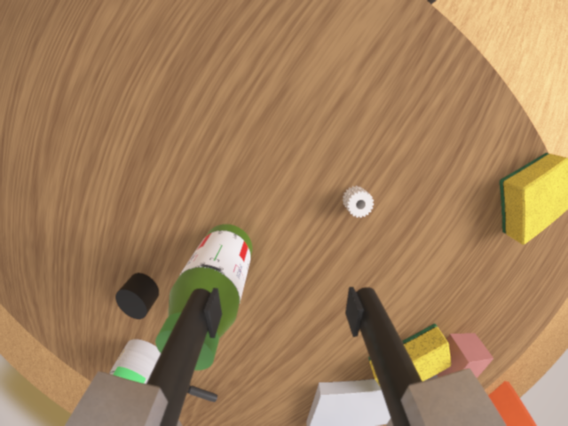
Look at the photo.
what is distance of the cap near (138, 295) to the camera
A. 7.8 in
B. 3.9 in

A

what is distance of the cube near (467, 354) to the camera
A. 38.0 in
B. 8.6 in
C. 18.1 in

B

what is distance of the gear near (361, 204) to the camera
A. 1.9 in
B. 3.7 in
C. 7.6 in

C

what is distance of the plug near (202, 393) to the camera
A. 18.3 in
B. 11.0 in

B

what is distance of the sponge near (427, 351) to the camera
A. 8.7 in
B. 5.7 in

A

